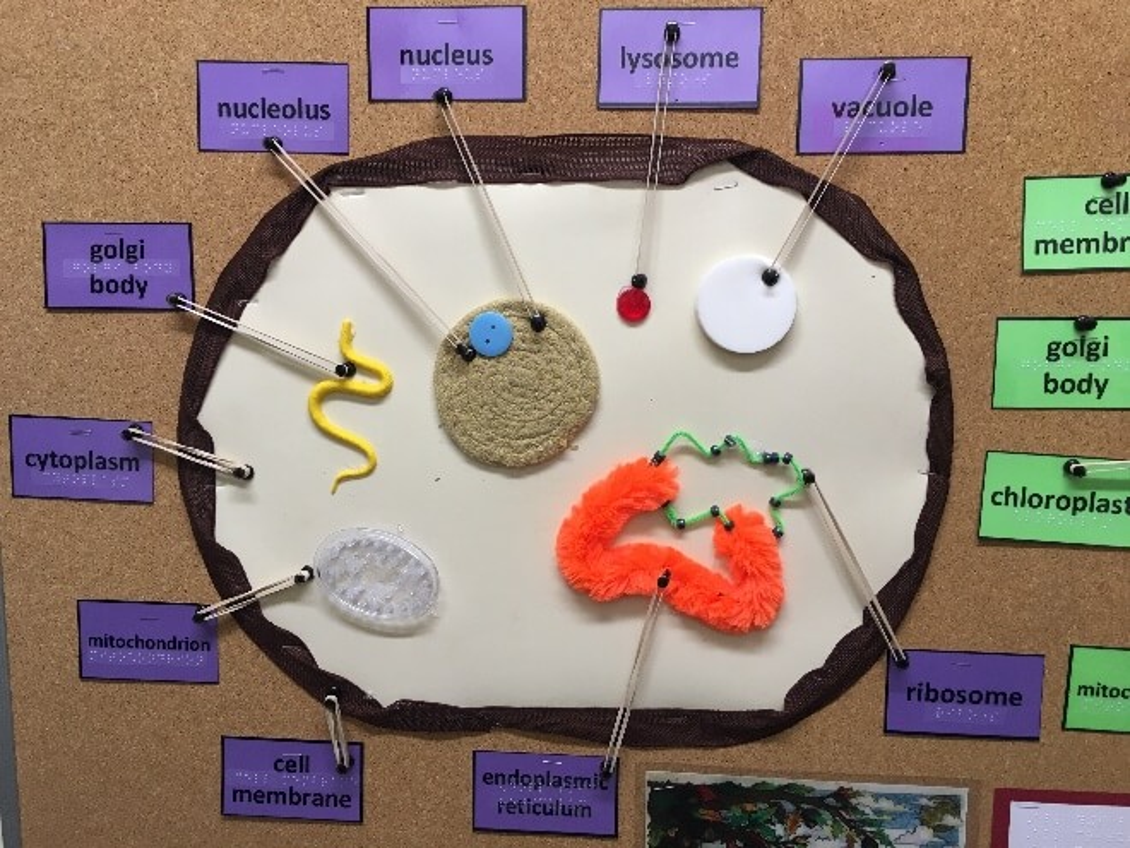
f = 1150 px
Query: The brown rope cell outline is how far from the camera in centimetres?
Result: Approximately 68.9 cm.
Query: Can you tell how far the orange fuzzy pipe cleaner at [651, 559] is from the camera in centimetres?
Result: Approximately 70.6 cm.
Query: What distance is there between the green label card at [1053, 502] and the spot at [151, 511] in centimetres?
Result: Approximately 56.7 cm.
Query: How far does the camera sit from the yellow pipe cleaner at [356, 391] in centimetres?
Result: Approximately 71.3 cm.
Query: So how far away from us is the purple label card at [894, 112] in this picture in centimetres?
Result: Approximately 67.9 cm.
